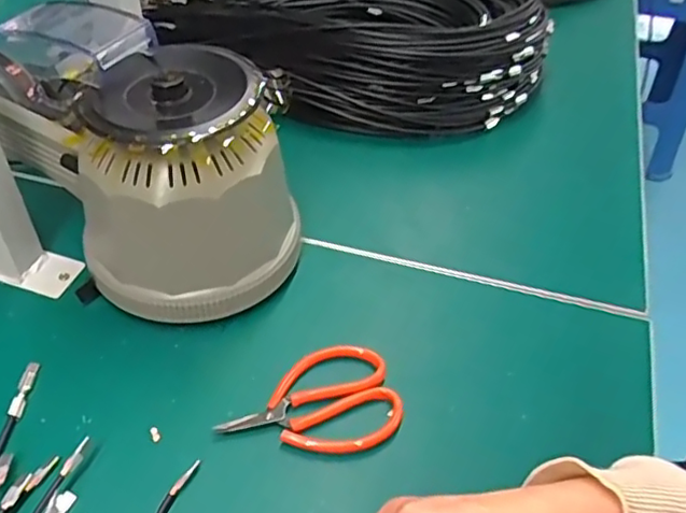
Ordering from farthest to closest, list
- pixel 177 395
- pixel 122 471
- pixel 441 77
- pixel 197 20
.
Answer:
pixel 197 20 > pixel 441 77 > pixel 177 395 > pixel 122 471

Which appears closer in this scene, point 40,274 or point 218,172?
point 218,172

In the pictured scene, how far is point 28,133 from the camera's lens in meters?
0.45

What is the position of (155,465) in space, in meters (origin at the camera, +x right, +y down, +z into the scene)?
(-0.113, 0.126, 0.373)

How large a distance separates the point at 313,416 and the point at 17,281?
9.99 inches

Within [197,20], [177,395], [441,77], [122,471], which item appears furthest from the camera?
[197,20]

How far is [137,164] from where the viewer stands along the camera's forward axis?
383 millimetres

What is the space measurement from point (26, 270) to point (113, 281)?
90 millimetres

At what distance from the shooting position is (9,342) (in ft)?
1.40

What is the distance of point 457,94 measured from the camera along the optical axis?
0.61 meters

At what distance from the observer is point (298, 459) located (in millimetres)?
381

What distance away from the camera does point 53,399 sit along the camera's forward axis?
1.316ft

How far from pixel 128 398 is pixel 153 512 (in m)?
0.08

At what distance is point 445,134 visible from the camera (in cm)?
61.8

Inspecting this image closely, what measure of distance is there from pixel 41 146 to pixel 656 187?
170.8 cm

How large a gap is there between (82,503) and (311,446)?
5.39 inches

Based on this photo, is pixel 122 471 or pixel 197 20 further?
pixel 197 20

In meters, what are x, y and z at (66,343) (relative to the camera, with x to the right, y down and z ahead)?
(-0.194, 0.061, 0.430)

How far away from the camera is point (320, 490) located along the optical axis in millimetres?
370

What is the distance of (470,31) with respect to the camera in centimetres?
60.9

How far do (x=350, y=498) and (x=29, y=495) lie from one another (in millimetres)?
185

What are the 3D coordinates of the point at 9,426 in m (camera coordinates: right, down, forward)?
(-0.210, 0.107, 0.382)

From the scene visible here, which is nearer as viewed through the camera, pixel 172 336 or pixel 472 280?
pixel 172 336
